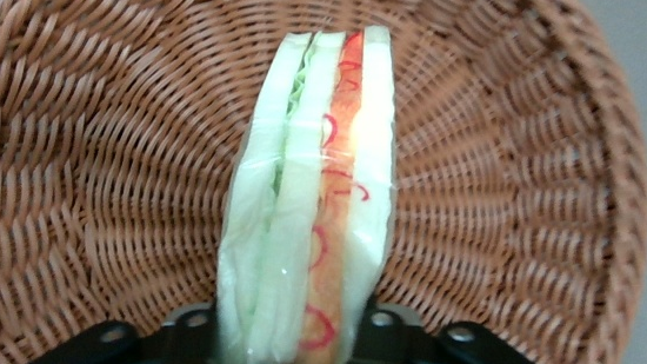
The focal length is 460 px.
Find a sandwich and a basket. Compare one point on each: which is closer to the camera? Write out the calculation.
Sandwich: pixel (317, 200), depth ≈ 13.3 cm
Basket: pixel (99, 84), depth ≈ 21.8 cm
Depths: 13.3 < 21.8
Closer to the camera: sandwich
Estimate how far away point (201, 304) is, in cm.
12.8
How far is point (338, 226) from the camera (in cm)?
13.0
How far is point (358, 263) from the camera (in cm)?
12.6
